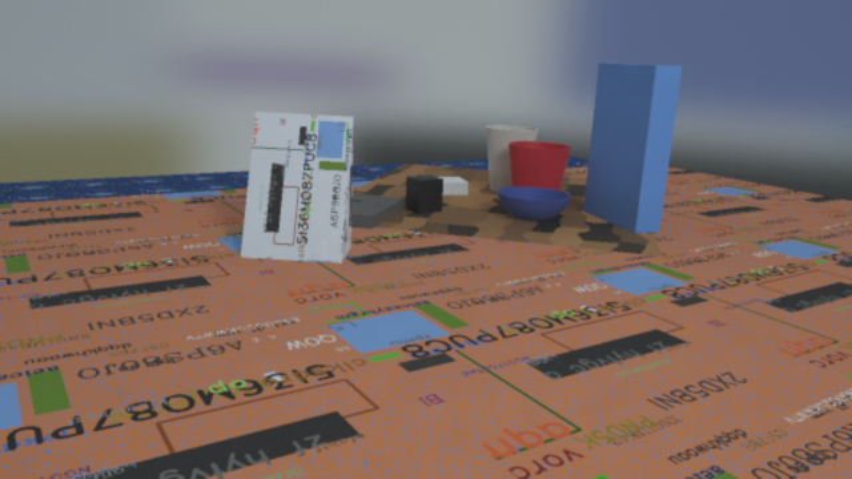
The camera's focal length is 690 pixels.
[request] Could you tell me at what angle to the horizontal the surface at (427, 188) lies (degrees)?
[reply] 90
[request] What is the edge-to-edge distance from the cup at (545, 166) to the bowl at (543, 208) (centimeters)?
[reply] 2.6
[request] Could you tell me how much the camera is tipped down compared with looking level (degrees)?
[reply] 15
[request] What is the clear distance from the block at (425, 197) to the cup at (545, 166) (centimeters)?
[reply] 13.0
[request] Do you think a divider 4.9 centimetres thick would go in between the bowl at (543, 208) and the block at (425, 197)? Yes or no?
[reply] Yes.
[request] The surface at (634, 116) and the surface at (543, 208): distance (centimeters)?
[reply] 15.9
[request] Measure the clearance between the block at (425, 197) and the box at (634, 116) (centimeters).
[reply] 20.7
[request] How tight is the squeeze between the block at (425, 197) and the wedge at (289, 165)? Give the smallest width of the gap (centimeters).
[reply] 19.0
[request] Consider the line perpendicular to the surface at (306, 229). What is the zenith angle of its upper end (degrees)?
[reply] 67
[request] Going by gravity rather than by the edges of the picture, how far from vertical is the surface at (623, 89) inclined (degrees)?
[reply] 0
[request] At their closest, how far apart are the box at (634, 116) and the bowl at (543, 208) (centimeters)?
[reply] 4.6
